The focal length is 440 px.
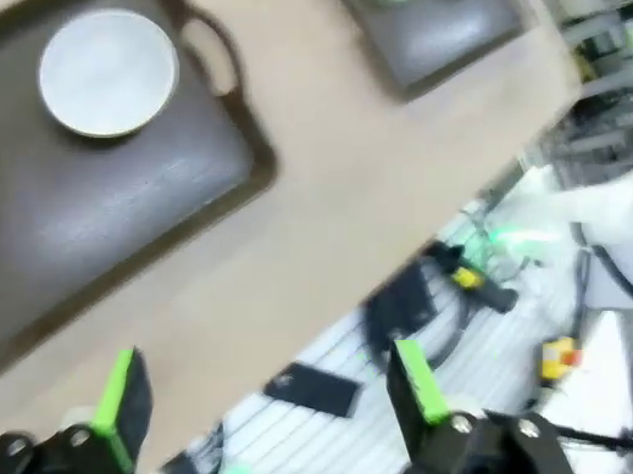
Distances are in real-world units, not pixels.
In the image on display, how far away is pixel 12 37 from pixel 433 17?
52.7cm

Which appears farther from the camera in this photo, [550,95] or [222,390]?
[550,95]

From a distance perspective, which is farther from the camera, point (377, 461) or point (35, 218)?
point (377, 461)

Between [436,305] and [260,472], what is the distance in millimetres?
386

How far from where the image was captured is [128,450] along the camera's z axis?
0.345 feet

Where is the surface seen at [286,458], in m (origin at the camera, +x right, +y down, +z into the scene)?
(-0.041, 0.317, 0.578)

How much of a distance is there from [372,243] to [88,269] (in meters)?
0.30

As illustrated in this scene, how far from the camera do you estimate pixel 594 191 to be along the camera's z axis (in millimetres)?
680

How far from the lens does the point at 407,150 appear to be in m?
0.53

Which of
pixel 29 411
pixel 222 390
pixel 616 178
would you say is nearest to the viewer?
pixel 29 411

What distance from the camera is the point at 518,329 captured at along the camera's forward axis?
840mm

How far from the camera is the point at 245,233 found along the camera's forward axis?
425 mm

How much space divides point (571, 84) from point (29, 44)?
897 millimetres

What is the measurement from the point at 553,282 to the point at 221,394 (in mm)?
708

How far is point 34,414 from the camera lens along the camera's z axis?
12.37 inches

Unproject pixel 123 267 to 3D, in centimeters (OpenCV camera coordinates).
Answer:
(-16.5, 2.7, 35.6)

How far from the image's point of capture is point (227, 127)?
0.41 m

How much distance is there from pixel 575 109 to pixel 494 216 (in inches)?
66.54

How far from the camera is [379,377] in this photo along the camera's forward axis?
0.66m

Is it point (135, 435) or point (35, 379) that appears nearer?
point (135, 435)

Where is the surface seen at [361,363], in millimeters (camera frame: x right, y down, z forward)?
(69, 191, 648)

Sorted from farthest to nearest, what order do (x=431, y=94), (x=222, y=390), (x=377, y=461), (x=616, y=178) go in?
(x=616, y=178)
(x=377, y=461)
(x=431, y=94)
(x=222, y=390)

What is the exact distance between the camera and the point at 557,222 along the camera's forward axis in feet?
2.40
